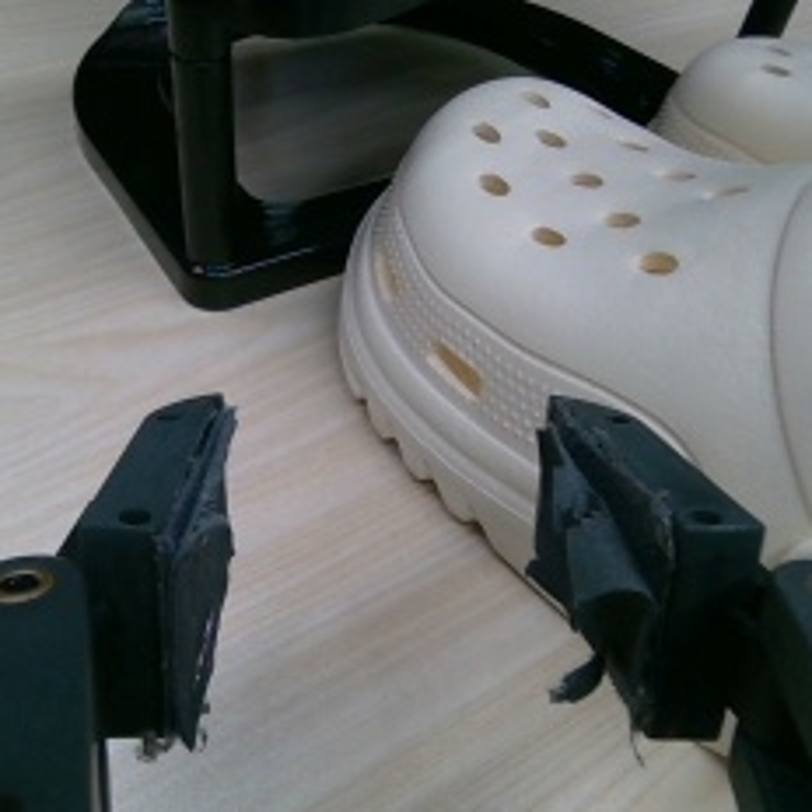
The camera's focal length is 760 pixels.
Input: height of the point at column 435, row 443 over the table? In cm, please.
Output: 1.9 cm
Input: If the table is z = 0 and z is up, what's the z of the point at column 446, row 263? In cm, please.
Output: 5.5 cm
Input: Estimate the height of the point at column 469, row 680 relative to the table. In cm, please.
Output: 0.0 cm
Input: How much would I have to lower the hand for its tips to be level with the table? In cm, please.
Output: 7.2 cm
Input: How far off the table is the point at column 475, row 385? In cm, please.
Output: 3.8 cm
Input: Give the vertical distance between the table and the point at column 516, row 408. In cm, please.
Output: 4.0 cm
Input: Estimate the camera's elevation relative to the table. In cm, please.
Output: 15.9 cm
